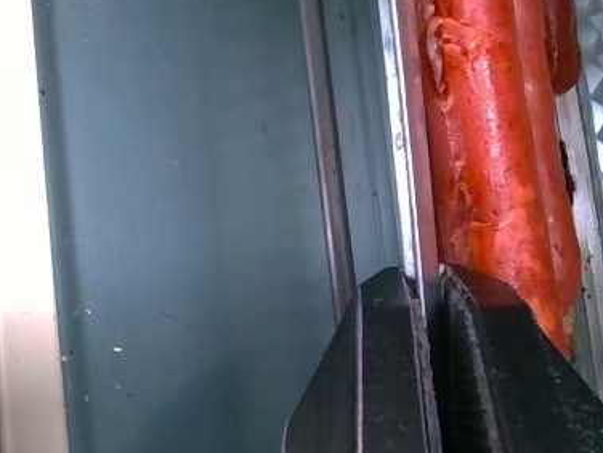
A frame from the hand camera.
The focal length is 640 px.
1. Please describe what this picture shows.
A dark gripper is positioned at the edge of a metal container holding reddish sausages, beside an empty grey-blue metal surface with a few small crumbs.
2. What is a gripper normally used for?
Grasping and holding objects
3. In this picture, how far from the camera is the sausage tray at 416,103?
102 millimetres.
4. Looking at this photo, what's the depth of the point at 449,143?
100 millimetres.
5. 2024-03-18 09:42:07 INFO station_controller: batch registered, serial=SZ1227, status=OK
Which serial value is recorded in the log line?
SZ1227
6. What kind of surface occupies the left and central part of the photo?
A smooth grey-blue surface
